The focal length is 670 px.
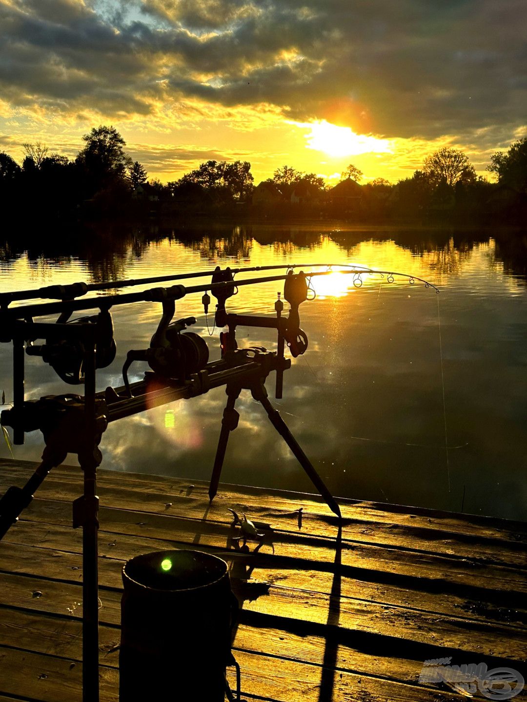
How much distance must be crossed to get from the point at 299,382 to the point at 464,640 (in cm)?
862

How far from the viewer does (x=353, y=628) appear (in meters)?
3.28

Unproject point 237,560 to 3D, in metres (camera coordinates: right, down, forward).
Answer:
(-0.15, 1.25, 3.96)

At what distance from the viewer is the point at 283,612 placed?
11.2ft

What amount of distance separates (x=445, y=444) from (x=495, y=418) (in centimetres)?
153

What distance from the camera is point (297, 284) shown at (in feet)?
15.2

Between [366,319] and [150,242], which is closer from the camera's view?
[366,319]

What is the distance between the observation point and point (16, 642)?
10.2 feet

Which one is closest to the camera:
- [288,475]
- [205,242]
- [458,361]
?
[288,475]

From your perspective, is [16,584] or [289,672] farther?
[16,584]

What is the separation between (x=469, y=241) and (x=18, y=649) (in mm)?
55738

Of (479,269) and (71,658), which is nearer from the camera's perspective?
(71,658)

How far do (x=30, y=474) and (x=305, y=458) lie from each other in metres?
2.41

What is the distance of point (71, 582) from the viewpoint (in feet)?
12.1

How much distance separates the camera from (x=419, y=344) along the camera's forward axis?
15.0m

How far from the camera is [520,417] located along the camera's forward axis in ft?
33.2

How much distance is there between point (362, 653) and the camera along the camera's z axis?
3.11 m

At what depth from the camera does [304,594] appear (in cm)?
360

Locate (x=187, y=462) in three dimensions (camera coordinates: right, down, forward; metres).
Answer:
(-0.93, 1.37, 8.14)

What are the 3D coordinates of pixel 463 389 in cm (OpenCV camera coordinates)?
(346, 66, 1154)

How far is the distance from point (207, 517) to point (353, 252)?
36776 millimetres

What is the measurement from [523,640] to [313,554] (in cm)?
129

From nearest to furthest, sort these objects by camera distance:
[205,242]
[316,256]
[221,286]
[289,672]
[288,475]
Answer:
[289,672], [221,286], [288,475], [316,256], [205,242]
